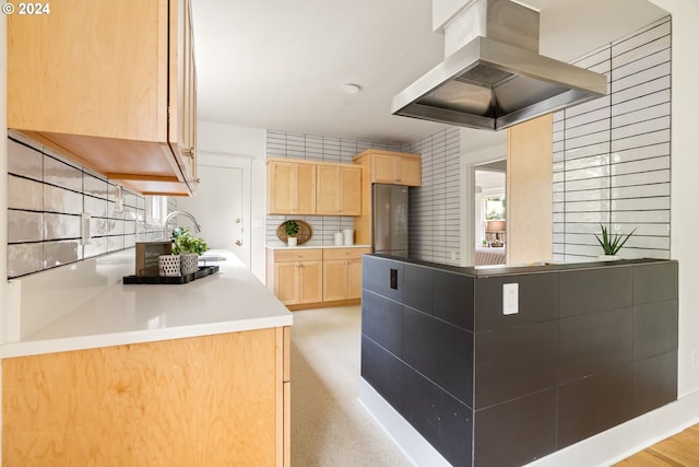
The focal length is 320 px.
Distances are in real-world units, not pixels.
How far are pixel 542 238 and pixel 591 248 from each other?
0.33 m

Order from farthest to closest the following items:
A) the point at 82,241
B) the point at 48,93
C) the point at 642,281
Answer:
1. the point at 642,281
2. the point at 82,241
3. the point at 48,93

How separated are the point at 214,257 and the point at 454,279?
2207mm

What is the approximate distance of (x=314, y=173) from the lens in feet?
14.9

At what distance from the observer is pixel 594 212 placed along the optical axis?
6.86 ft

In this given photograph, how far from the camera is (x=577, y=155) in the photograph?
2182mm

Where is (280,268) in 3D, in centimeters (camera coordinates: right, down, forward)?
(-92, 46, 421)

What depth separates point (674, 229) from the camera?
1.76 m

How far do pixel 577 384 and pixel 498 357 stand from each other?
507mm

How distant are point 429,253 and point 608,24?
132 inches

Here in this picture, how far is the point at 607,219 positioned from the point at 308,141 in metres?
3.82

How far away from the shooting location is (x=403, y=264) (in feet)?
5.28

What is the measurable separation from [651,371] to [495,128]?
1.58 metres

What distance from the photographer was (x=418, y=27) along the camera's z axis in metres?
2.25

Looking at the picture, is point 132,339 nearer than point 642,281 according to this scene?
Yes

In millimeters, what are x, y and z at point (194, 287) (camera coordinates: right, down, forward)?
(-694, 240, 1430)

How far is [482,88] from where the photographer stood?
1.65 m

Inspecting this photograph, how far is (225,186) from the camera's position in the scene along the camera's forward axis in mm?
4488

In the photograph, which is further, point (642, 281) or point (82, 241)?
point (642, 281)

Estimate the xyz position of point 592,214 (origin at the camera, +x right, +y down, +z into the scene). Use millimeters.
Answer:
(1604, -123, 2102)

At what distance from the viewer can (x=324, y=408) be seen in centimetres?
199

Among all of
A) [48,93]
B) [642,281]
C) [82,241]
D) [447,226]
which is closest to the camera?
[48,93]

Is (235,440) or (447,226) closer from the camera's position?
(235,440)
